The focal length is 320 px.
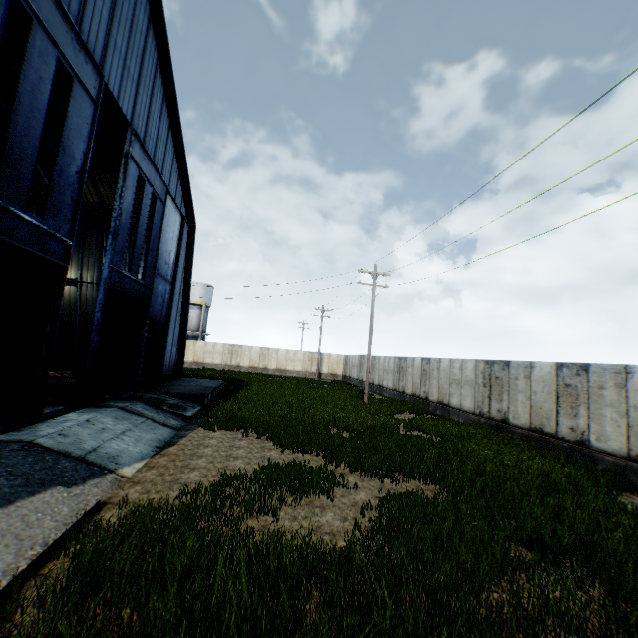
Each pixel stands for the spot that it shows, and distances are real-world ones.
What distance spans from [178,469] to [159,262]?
12477 mm

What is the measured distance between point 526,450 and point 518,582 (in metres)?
8.96

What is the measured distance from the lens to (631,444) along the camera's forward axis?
32.2 ft

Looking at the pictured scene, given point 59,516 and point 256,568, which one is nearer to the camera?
point 256,568

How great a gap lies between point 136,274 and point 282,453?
10113mm

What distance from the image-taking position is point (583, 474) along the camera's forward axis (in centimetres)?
1009

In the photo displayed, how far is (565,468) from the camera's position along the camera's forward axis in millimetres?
9812

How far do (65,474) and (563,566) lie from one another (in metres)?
9.19

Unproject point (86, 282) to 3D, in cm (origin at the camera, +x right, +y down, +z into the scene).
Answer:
(-1595, -249, 2186)

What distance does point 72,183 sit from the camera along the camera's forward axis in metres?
9.14

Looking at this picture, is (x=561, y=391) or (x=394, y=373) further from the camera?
(x=394, y=373)

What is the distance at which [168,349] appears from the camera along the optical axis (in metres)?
20.8

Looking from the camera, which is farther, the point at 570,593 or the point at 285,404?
the point at 285,404

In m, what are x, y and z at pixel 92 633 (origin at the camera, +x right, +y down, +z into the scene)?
(-2.19, 3.04, 3.08)

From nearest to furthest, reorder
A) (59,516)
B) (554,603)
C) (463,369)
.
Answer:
(554,603) < (59,516) < (463,369)

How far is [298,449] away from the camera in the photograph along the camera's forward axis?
1016 cm

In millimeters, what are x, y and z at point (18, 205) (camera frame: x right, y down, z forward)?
(-6923, -2606, 7348)

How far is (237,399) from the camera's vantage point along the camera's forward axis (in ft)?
62.5

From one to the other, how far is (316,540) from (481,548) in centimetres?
273

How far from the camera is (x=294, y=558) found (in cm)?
420

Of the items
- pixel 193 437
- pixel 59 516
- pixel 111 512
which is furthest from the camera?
pixel 193 437

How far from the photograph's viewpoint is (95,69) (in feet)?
31.5

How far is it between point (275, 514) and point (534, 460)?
334 inches
